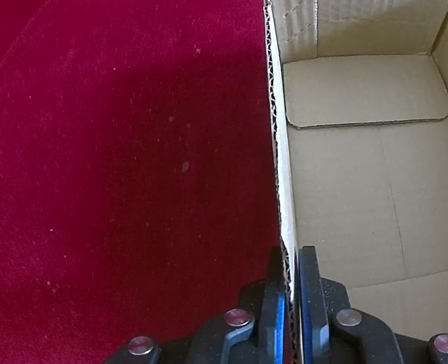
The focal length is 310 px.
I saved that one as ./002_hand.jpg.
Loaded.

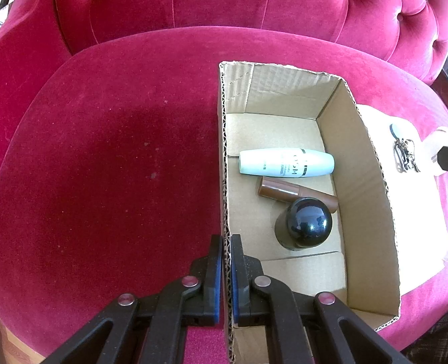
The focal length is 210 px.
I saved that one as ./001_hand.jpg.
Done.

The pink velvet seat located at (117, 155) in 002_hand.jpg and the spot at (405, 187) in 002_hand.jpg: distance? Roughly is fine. 182 mm or so.
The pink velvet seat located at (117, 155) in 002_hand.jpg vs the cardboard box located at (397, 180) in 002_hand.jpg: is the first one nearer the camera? no
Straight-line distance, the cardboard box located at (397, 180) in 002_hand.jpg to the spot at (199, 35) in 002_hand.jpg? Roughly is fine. About 185 mm.
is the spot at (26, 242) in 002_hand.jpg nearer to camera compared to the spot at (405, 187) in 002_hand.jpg no
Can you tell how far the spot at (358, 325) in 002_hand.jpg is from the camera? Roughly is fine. 69 mm.
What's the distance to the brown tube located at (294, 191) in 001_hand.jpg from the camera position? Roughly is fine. Somewhere near 164 mm.
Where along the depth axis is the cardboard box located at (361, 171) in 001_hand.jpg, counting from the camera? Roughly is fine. 142 mm.
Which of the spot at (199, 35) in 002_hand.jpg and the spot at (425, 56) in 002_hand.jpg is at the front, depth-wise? The nearer one is the spot at (425, 56) in 002_hand.jpg.
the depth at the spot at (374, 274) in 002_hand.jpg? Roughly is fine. Looks like 140 mm.
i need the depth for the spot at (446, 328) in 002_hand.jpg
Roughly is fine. Maybe 119 mm.
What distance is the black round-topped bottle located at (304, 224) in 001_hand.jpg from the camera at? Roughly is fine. 130 mm, roughly.
